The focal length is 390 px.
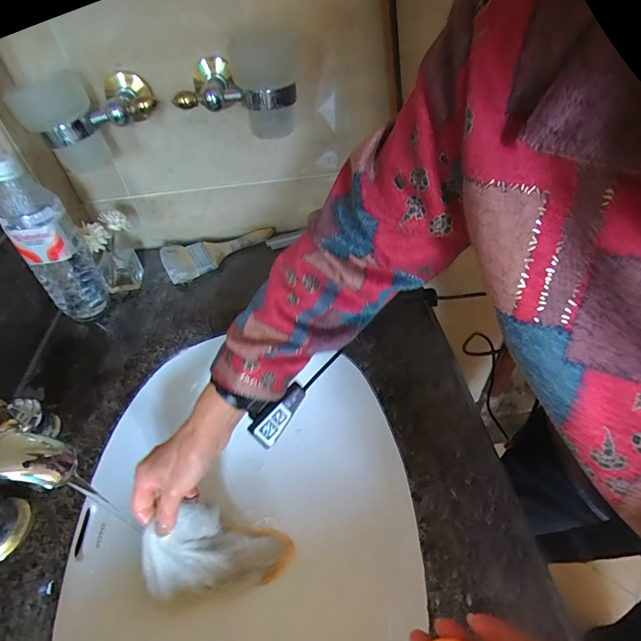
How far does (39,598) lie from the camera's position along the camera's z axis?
1.114ft

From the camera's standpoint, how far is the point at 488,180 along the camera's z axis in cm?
20.0

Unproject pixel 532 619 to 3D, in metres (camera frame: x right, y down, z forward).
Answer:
(0.165, 0.234, 0.303)

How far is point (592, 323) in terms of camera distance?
0.210 meters

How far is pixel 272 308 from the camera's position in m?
0.356

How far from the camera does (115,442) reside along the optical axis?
456mm

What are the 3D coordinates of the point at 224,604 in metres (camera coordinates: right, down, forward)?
(-0.108, 0.322, 0.439)

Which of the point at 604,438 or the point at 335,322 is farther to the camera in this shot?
the point at 335,322

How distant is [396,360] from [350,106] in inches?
15.02

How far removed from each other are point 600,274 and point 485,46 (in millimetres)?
122

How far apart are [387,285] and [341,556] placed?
1.087 feet

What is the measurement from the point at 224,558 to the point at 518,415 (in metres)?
1.133

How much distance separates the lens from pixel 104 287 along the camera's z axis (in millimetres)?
595

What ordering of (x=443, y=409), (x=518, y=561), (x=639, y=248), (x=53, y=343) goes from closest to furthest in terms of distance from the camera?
(x=639, y=248) → (x=518, y=561) → (x=443, y=409) → (x=53, y=343)

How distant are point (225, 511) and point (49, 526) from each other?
197 mm

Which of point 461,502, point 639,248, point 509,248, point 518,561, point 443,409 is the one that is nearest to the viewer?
point 639,248

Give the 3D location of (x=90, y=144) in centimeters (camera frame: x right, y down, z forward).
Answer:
(-29.3, -22.5, 49.5)

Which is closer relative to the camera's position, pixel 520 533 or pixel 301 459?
pixel 520 533

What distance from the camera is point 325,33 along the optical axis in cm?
47.0

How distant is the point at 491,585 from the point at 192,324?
45.6 centimetres

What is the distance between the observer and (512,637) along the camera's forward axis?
23.4 cm

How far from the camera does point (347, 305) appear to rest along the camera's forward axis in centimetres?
37.1

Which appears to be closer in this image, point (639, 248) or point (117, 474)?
point (639, 248)
